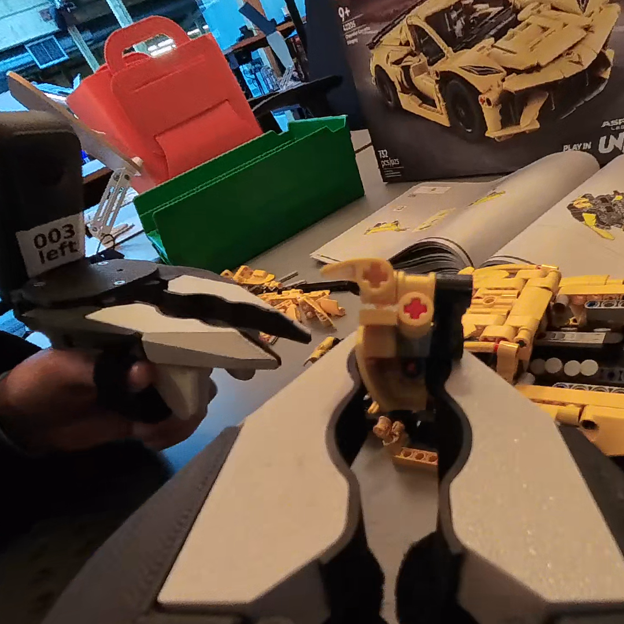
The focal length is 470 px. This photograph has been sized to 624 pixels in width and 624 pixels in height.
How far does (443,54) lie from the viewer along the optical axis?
0.539 meters

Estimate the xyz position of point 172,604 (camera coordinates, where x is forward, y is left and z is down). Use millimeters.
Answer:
(63, 18, 40)

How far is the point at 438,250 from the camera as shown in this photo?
381 mm

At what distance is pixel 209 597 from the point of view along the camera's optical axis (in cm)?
6.3

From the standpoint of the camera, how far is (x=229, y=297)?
0.282 meters

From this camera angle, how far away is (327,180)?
2.217 ft

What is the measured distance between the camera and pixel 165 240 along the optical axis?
2.025 ft

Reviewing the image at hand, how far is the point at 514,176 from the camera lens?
437 mm

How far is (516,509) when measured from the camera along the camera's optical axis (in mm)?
67

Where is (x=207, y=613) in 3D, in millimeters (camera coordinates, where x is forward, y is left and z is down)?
(61, 14, 41)

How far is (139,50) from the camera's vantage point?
1.249 metres
